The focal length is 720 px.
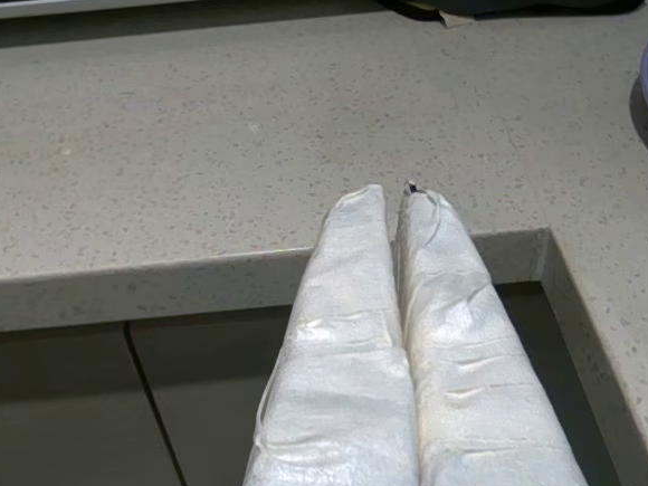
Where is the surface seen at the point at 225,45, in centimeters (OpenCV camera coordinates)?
(-6.8, -13.6, 49.4)

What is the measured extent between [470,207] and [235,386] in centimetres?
19.0

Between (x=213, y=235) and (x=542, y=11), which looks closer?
(x=213, y=235)

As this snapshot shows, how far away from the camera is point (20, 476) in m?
0.499

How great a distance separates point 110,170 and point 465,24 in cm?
26.4

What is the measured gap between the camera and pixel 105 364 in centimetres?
42.4

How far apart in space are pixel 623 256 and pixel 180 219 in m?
0.220

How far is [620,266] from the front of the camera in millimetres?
338

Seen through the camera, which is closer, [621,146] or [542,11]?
[621,146]

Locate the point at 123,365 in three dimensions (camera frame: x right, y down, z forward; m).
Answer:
(-0.120, 0.073, 0.426)

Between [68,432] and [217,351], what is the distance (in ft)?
0.426

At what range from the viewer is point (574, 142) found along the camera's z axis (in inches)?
15.89

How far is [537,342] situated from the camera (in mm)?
386

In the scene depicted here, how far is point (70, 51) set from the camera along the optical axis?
1.623ft

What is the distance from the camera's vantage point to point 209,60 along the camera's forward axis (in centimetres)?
47.8

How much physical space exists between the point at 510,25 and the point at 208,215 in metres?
0.264

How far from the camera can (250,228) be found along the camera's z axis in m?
0.364

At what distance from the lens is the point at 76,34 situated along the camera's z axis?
51.3 centimetres

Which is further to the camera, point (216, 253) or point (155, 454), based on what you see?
point (155, 454)

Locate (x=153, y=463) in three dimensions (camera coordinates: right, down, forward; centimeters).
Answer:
(-12.2, 15.7, 51.0)

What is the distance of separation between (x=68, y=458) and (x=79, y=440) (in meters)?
0.024
